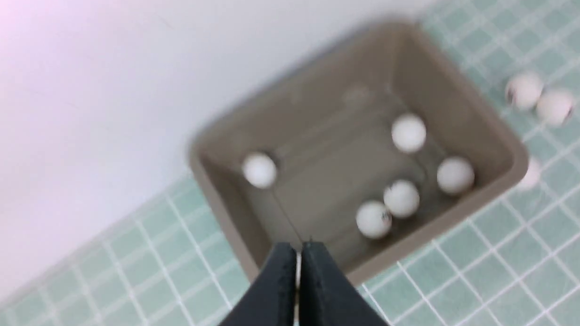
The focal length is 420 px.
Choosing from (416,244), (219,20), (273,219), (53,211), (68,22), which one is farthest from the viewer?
(273,219)

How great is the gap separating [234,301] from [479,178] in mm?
314

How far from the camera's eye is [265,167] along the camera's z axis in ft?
1.695

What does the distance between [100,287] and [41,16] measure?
360mm

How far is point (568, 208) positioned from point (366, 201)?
8.80 inches

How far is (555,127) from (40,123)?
547mm

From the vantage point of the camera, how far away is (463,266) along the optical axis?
18.59 inches

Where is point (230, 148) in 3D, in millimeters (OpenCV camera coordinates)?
(-68, -16, 487)

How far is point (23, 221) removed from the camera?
0.426 meters

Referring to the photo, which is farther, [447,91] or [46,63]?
[447,91]

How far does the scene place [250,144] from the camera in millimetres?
502

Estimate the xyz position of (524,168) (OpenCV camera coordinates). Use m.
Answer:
(0.226, 0.005, 0.413)

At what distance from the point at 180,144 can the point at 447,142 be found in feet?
1.035

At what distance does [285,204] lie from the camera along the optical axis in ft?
1.717

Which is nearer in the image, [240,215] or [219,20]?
[219,20]

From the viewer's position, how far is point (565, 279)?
0.454 metres

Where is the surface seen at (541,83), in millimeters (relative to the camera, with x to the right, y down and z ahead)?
(307, -97, 524)

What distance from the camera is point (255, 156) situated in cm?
52.1

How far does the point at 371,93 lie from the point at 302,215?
0.184 m

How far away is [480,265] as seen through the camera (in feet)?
1.543

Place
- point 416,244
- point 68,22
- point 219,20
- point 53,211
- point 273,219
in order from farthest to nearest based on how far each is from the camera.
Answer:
point 273,219 → point 53,211 → point 416,244 → point 219,20 → point 68,22

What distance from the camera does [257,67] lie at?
0.453 metres

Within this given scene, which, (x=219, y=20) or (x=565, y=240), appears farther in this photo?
(x=565, y=240)
